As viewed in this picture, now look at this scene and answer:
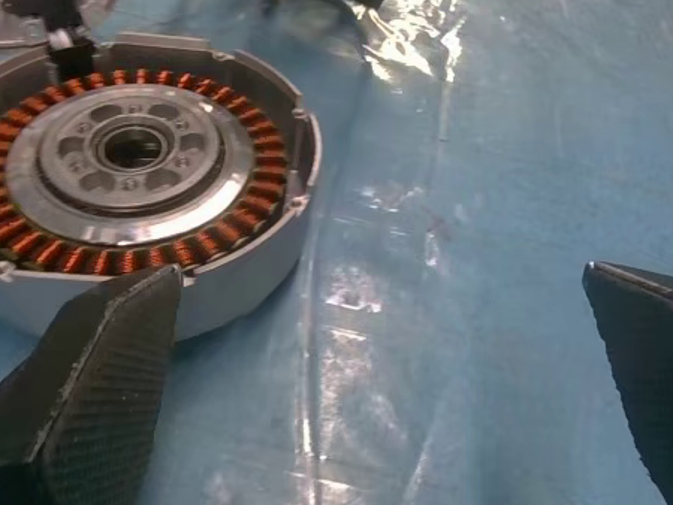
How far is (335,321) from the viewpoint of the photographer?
15.5cm

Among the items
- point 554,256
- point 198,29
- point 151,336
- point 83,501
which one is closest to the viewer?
point 83,501

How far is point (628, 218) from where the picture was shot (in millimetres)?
198

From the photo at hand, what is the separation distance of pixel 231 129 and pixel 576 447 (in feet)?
0.377

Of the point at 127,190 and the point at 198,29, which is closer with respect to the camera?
the point at 127,190

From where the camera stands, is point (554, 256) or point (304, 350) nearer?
point (304, 350)

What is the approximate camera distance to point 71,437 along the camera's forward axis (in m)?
0.063

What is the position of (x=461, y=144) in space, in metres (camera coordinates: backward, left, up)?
(-0.210, -0.044, 0.039)

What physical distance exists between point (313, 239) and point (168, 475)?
74mm

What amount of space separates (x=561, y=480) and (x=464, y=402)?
0.027 metres

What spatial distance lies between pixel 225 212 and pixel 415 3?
0.586 ft

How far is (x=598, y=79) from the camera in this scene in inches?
9.90

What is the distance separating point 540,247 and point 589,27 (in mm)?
154

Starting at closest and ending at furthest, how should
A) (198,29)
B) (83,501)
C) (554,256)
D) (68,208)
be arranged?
(83,501), (68,208), (554,256), (198,29)

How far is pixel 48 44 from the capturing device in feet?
0.509

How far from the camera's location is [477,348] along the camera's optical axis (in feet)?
0.511

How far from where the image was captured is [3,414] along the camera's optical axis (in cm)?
6.2

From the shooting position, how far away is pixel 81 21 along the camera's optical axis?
15.9 centimetres

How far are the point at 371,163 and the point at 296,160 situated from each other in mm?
46

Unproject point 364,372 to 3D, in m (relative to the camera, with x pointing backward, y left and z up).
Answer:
(-0.147, -0.007, -0.030)

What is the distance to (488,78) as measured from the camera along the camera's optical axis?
23.8 centimetres

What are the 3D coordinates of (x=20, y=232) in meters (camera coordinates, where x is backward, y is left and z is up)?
(-0.126, 0.069, 0.004)
